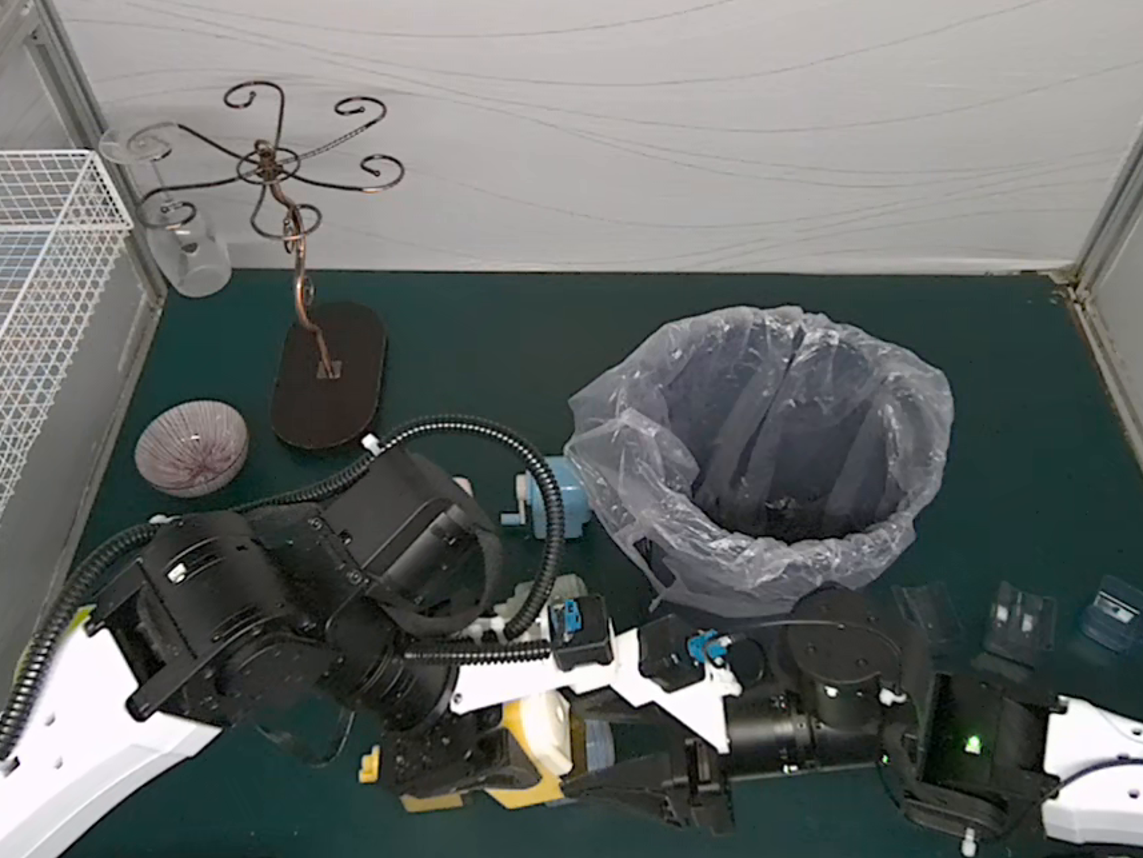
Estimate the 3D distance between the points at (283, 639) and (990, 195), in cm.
102.6
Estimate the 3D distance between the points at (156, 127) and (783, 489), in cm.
66.6
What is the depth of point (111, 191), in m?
0.797
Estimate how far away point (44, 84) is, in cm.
101.3
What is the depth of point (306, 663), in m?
0.414
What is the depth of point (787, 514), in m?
0.932
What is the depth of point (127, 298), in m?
1.224
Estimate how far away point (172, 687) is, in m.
0.391
